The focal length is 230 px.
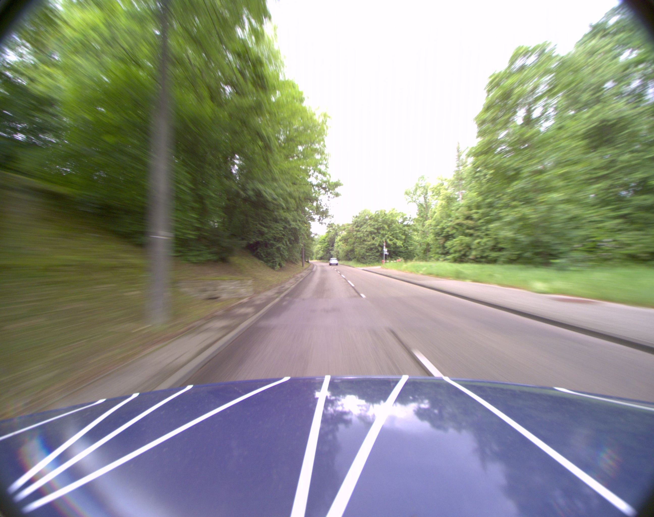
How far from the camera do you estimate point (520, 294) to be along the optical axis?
9.30 m

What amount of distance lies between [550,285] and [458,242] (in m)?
16.3

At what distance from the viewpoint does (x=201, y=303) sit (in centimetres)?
757

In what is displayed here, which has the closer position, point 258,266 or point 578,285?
point 578,285

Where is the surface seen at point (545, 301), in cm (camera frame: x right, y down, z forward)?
(735, 136, 778)

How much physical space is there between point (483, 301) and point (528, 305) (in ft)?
3.92

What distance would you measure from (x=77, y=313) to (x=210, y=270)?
6.06m

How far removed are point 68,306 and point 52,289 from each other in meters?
0.54

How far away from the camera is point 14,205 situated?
593 cm

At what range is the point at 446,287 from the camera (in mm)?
11861

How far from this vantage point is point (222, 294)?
8.24 metres

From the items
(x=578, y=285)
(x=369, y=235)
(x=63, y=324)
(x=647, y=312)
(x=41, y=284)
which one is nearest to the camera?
(x=63, y=324)

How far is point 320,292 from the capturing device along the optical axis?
11.3 m

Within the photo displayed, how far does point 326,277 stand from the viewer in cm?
2062

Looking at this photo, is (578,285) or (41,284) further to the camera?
(578,285)

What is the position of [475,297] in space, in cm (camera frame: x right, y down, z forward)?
(556, 139, 870)

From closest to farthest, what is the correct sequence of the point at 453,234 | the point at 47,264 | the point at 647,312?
the point at 47,264
the point at 647,312
the point at 453,234

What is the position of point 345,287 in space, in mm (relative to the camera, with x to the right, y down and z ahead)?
(1031, 1583, 13835)

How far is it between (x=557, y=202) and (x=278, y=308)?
42.7 feet

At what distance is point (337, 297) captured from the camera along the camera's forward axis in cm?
1041

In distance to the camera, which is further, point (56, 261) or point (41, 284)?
point (56, 261)

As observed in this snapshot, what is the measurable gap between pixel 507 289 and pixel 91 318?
13.5 metres

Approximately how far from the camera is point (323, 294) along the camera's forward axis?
10.9m
